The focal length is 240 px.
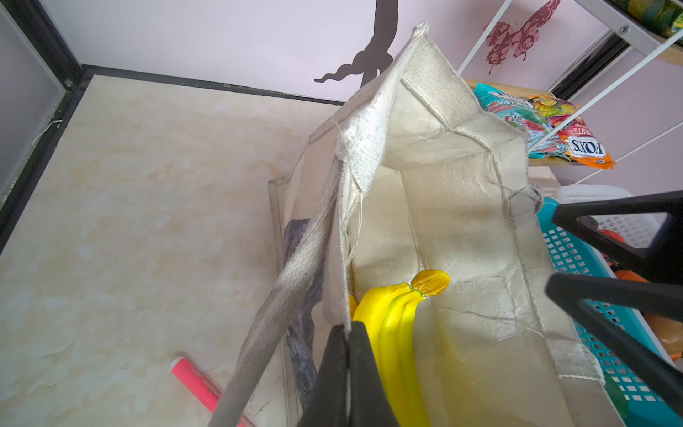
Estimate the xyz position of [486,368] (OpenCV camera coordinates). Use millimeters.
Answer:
(160, 172, 267)

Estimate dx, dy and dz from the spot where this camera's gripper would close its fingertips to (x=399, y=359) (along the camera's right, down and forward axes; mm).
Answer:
(67, 123, 192)

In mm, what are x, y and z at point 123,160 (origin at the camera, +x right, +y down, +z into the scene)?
(-349, -65, 377)

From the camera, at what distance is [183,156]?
1.337 ft

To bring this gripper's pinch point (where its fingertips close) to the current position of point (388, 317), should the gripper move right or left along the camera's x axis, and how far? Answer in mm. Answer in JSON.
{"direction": "right", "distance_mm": 54}

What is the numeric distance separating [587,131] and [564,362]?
411 mm

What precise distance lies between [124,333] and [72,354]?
0.144ft

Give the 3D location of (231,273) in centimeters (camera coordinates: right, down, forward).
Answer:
(-16.1, 9.2, 34.0)

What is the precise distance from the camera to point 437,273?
11.76 inches

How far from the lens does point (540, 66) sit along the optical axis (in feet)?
2.194

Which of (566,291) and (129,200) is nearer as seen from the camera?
(566,291)

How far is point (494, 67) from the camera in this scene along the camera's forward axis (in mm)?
643

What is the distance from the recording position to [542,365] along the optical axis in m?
0.234

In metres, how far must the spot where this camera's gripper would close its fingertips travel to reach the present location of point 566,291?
0.137

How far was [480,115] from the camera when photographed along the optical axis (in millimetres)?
202

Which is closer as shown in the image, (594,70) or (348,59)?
(348,59)

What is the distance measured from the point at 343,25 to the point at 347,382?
577 millimetres

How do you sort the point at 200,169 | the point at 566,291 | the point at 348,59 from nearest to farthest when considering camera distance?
the point at 566,291
the point at 200,169
the point at 348,59

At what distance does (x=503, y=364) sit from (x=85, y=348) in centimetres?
45.8

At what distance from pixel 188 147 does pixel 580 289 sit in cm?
51.5

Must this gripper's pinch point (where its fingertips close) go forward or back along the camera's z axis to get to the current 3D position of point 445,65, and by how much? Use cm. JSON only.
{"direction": "forward", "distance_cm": 7.3}

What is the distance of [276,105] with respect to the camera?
0.526 metres

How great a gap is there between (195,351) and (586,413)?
15.50 inches

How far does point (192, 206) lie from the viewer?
1.216ft

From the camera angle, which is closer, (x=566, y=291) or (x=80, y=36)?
(x=566, y=291)

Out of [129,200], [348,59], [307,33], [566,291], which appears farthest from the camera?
[348,59]

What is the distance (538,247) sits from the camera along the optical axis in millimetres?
253
